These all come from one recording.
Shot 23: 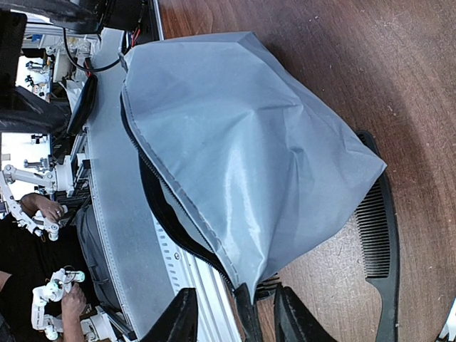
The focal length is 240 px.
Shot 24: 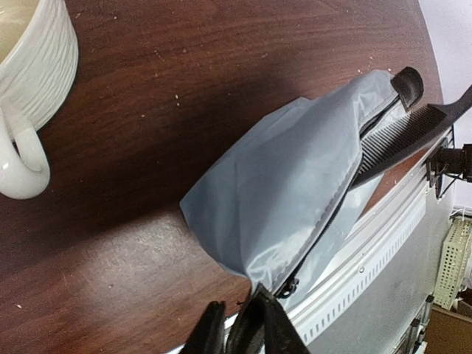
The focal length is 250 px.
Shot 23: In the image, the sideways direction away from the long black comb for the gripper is left.
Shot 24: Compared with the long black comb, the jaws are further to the left in the image.
